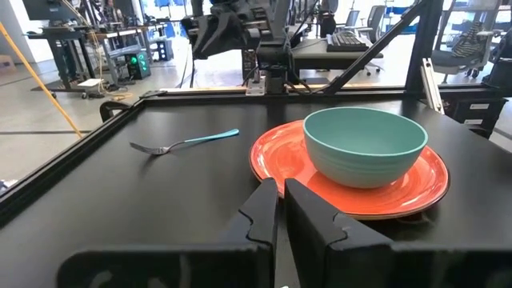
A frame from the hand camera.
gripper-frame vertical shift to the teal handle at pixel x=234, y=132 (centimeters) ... 10 down
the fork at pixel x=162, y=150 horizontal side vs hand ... left
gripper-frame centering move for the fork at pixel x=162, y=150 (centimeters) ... 18 left / 11 down
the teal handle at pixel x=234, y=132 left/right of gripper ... left
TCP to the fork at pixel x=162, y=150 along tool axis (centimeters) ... 34
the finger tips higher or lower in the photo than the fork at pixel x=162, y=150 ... lower
